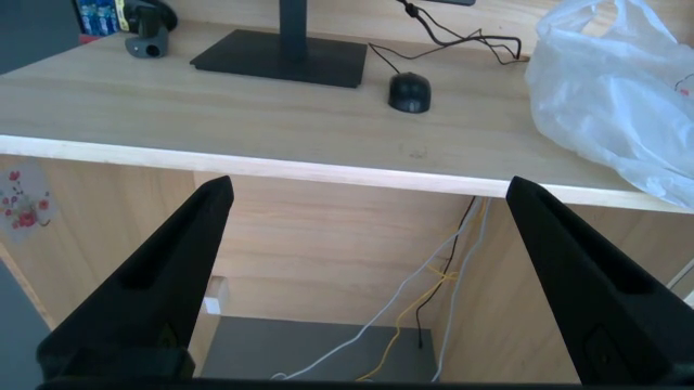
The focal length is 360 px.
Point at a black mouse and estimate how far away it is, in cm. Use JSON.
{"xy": [410, 87], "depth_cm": 42.2}
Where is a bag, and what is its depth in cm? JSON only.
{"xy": [611, 81], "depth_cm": 31.0}
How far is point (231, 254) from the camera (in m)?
1.022
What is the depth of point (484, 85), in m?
0.523
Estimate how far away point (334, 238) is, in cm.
97.5
